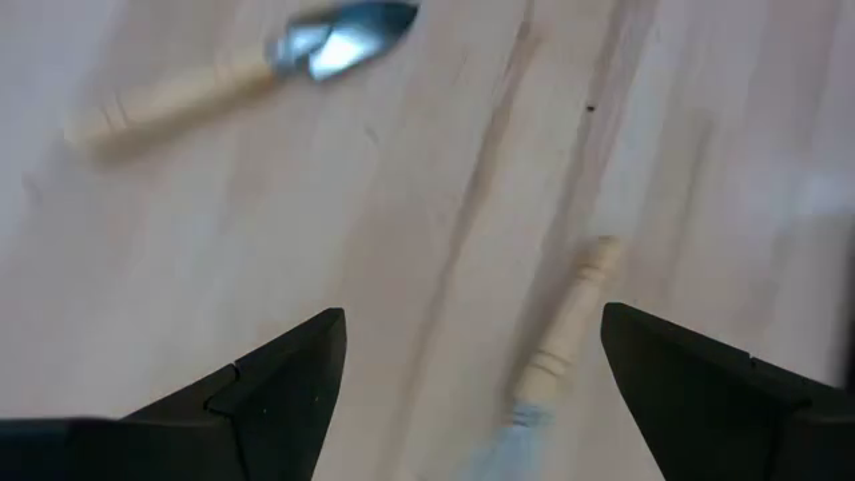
### Would the tool's pointing direction hit within 0.04 metres of the wooden-handled rake near column 561, row 333?
no

### how far to the trowel near column 254, row 74 from the fingertips
In m, please. Digits only.
0.176

